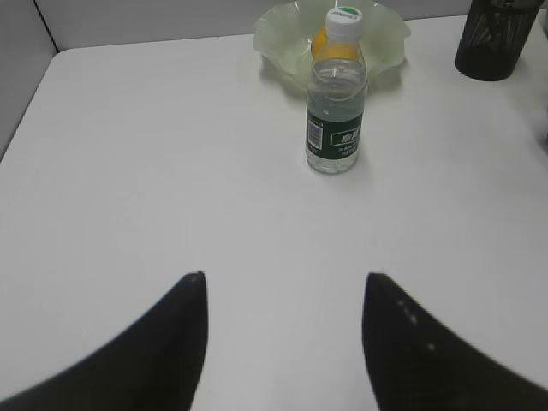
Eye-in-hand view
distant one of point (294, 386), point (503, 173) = point (503, 173)
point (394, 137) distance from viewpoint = 50.7 cm
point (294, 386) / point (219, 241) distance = 15.2 cm
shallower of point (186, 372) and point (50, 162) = point (186, 372)
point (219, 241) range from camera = 41.7 cm
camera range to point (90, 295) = 38.3 cm
